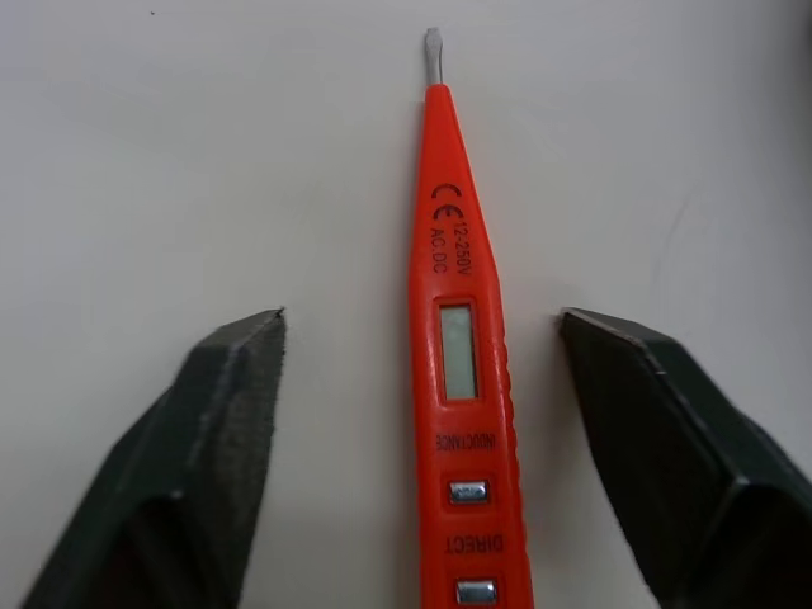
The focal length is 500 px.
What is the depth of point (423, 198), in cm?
10.2
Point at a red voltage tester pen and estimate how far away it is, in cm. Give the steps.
Location: (459, 382)
Opposite edges: (411, 321), (502, 317)
Size in the image = √((502 - 411)² + (321 - 317)²) = 91 px
Actual size ≈ 1.7 cm
Depth = focal length · actual size / size in the image = 500 · 1.7 / 91 = 9.3 cm
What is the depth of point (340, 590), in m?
0.088
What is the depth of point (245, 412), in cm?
7.2
